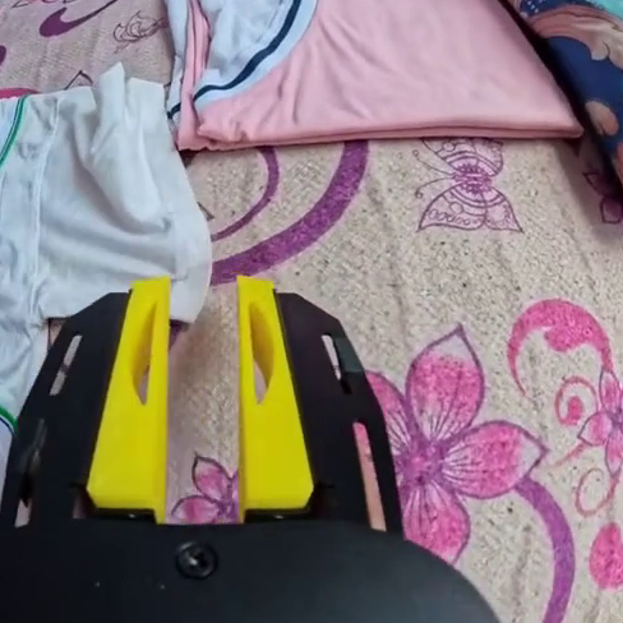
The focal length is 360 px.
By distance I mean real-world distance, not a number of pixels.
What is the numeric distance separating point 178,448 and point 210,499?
0.033m

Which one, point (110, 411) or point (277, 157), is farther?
point (277, 157)

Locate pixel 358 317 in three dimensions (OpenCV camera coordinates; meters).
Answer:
(0.026, 0.003, 0.204)

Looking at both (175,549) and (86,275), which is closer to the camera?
(175,549)

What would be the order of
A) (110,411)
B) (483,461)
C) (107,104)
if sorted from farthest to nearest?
(107,104), (483,461), (110,411)

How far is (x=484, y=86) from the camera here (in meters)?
0.234

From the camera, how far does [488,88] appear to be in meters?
0.233

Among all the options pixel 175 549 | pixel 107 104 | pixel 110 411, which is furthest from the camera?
pixel 107 104

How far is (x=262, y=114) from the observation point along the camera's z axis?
0.220m

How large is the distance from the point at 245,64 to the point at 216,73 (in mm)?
23

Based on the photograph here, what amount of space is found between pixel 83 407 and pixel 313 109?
0.759ft

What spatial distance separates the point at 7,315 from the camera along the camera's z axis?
195 millimetres

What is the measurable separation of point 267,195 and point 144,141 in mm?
104

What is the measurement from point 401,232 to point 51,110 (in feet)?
1.025

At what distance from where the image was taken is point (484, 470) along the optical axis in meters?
0.183

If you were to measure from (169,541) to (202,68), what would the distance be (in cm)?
29.9

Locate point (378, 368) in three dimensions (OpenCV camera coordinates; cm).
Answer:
(3.7, 3.0, 19.7)

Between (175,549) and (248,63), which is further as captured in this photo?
(248,63)

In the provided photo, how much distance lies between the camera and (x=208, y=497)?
0.176m

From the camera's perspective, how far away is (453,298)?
20.9cm

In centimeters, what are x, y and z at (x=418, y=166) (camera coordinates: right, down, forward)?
(7.6, -9.4, 23.2)

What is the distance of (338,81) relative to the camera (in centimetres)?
23.3

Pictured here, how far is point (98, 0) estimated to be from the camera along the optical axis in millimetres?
289
